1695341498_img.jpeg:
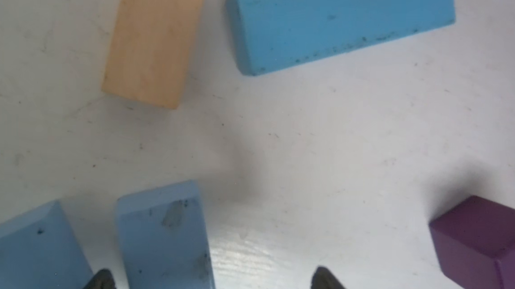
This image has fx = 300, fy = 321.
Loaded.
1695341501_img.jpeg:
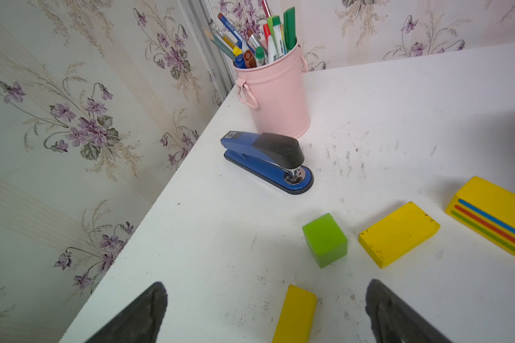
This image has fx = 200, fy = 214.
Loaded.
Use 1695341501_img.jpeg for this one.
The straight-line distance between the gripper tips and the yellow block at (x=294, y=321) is 9.1 centimetres.
